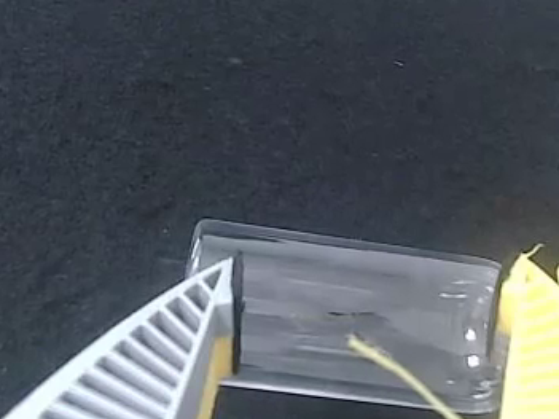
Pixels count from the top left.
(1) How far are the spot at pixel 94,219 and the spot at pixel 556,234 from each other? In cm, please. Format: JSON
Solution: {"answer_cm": 15.7}
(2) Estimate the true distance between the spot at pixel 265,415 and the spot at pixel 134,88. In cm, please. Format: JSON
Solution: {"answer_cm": 12.5}
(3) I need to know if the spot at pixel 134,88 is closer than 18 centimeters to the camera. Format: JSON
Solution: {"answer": false}
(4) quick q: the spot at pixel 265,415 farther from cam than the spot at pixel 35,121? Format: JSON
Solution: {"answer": false}
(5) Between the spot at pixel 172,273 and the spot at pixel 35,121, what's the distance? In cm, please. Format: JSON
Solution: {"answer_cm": 7.4}
